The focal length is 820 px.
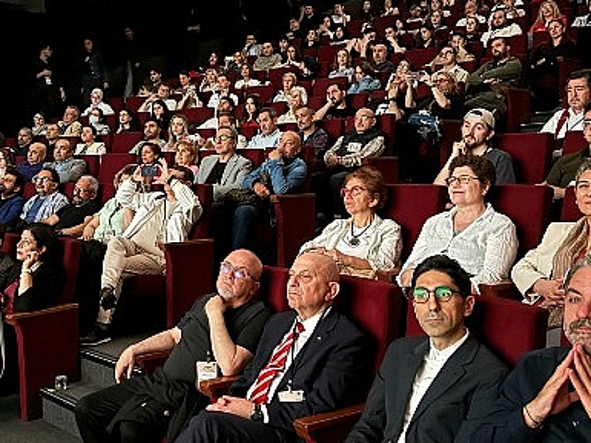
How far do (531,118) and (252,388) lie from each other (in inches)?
98.1

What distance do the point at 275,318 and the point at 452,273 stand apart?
49 cm

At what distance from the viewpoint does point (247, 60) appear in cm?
617

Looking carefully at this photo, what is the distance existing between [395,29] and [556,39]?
2.14 metres

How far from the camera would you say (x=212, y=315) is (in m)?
1.81

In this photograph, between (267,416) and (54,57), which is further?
(54,57)

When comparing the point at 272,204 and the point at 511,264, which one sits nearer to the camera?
the point at 511,264

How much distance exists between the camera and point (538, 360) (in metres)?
1.22

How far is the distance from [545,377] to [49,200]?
2.42m

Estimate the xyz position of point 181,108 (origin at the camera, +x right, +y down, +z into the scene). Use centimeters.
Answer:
(-71, -71, 510)

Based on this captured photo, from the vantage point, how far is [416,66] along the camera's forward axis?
4.63 meters

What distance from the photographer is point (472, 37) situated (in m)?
4.89

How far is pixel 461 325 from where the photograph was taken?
4.55 feet

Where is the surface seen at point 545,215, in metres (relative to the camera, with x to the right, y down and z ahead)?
(0.58, -0.01, 1.98)

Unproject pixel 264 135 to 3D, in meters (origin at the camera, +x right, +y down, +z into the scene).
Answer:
(-0.14, -0.39, 3.73)

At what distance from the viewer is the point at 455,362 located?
135 centimetres

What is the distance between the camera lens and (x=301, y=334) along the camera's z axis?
5.39 ft

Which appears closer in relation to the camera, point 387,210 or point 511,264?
point 511,264

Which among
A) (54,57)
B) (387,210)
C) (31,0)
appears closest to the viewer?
(387,210)

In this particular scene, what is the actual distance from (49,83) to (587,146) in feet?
15.8

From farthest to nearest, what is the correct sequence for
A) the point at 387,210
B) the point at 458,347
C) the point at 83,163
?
the point at 83,163
the point at 387,210
the point at 458,347

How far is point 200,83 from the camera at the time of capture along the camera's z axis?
19.4ft

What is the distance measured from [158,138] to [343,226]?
204 cm
